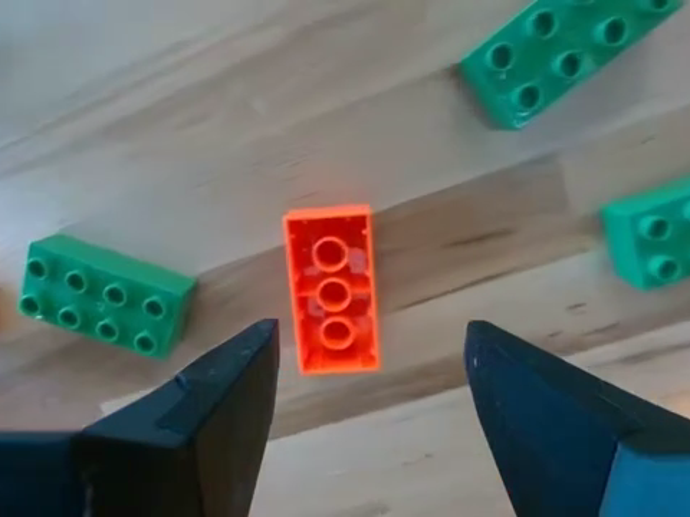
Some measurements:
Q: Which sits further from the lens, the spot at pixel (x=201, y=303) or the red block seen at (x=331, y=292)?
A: spot at pixel (x=201, y=303)
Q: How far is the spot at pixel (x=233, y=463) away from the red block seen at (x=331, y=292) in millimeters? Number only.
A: 103
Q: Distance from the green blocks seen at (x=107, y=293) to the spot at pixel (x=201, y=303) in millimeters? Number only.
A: 39
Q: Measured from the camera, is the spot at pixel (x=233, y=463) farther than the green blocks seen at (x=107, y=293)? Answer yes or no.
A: No
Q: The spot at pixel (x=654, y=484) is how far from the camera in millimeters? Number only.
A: 53
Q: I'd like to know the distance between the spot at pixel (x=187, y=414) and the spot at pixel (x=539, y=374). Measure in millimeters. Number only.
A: 56
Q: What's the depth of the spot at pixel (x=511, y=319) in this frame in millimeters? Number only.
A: 200
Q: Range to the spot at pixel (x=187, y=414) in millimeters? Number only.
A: 63
